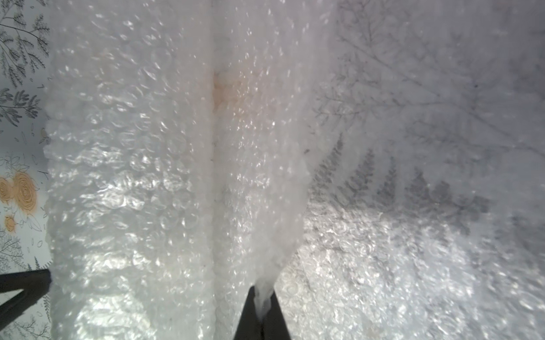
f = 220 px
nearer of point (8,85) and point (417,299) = point (417,299)
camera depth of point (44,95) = 20.0cm
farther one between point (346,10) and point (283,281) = point (283,281)
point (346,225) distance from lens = 14.0cm
